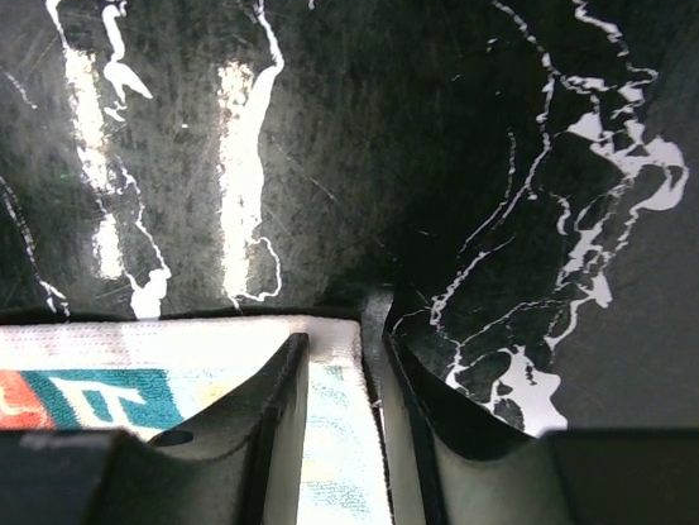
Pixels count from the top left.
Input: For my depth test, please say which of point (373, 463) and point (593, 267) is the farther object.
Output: point (373, 463)
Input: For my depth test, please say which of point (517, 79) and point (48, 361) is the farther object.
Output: point (48, 361)
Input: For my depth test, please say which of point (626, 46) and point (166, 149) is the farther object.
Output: point (166, 149)
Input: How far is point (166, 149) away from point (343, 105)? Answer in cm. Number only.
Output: 5.2
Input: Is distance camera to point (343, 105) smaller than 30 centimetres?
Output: yep
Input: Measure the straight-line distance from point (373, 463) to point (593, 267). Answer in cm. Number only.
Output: 10.1
